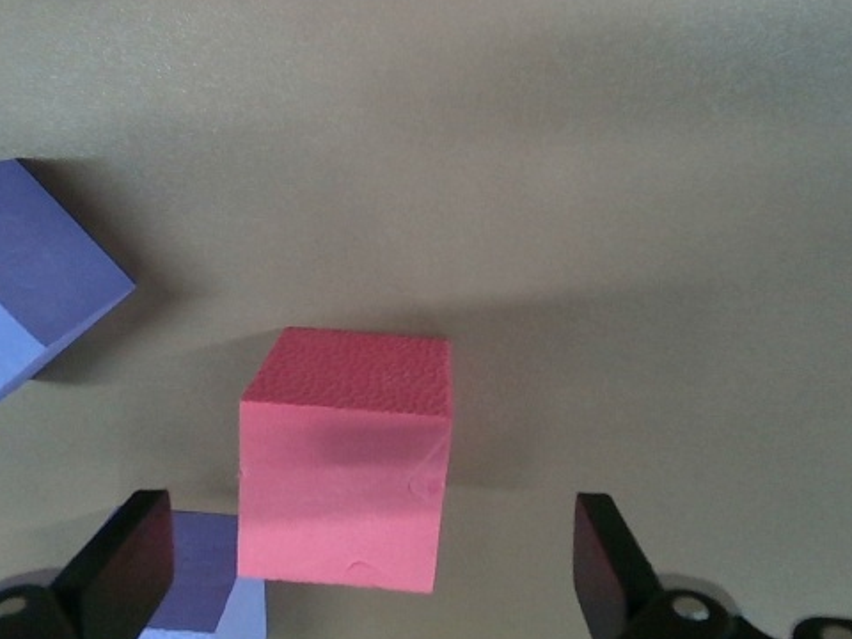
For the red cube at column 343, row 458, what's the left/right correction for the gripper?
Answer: Left 0.4 inches.
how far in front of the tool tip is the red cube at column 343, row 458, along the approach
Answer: 1.2 inches.
